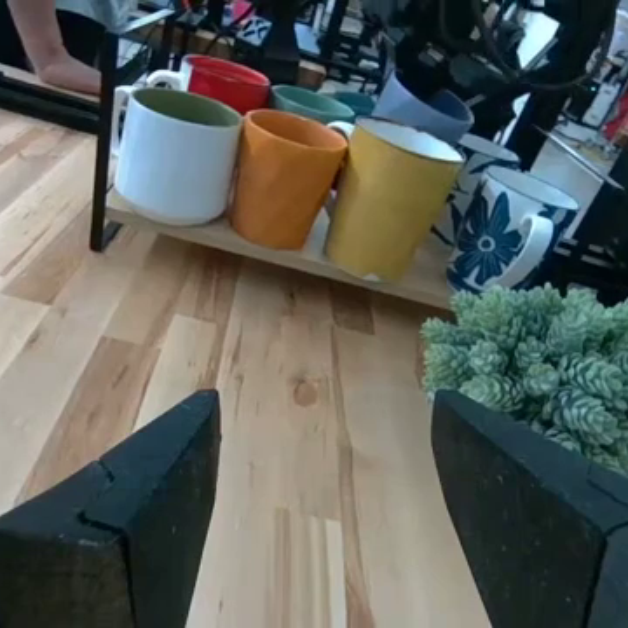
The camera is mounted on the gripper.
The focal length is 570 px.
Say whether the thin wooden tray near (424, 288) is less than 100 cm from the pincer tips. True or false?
True.
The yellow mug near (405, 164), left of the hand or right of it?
Right, judging by the image.
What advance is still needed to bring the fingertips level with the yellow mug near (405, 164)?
About 0.363 m, forward only.
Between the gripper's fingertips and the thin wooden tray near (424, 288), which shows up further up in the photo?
The thin wooden tray near (424, 288) is further up in the photo.
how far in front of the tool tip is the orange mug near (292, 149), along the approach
Around 0.363 m forward.
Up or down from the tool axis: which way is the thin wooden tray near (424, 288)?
Move the gripper down.
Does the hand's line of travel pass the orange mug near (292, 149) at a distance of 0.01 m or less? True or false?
False.
